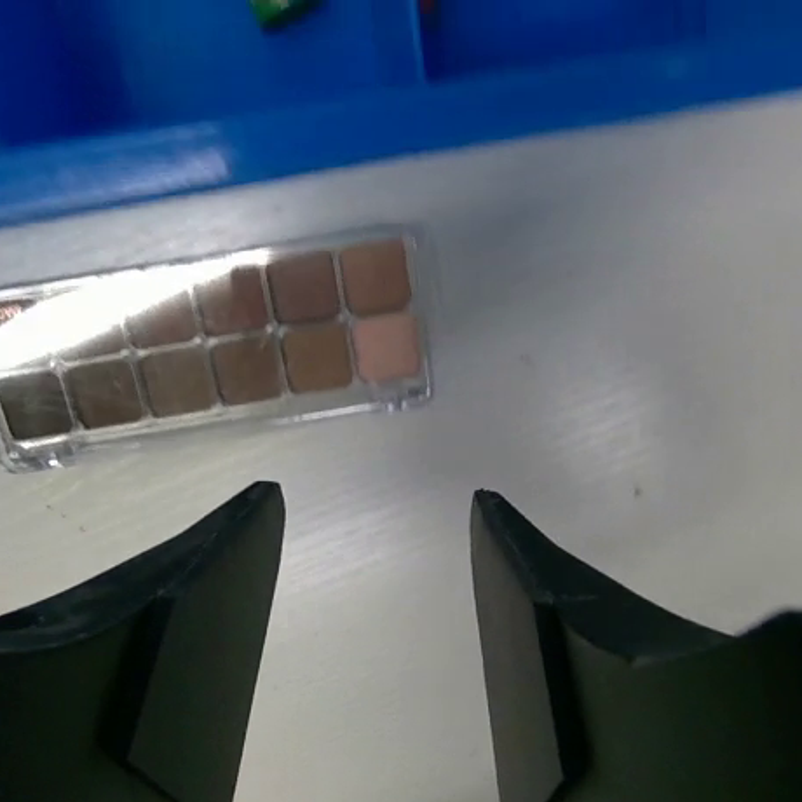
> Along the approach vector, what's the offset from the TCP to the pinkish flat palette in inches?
2.4 in
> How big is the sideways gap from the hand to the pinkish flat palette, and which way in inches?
left by 2.1 in
